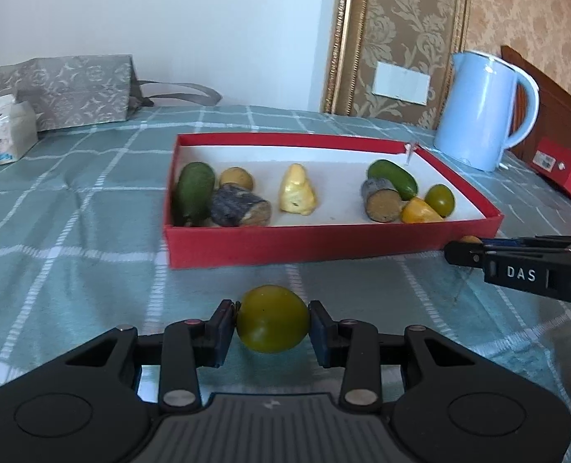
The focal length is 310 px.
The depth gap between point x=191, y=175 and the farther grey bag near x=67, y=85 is 6 inches.
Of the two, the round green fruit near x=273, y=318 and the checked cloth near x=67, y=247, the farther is the checked cloth.
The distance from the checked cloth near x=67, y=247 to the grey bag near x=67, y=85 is 15 inches.
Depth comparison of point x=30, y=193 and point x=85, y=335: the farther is point x=30, y=193.
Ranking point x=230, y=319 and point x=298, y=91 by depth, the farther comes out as point x=298, y=91.
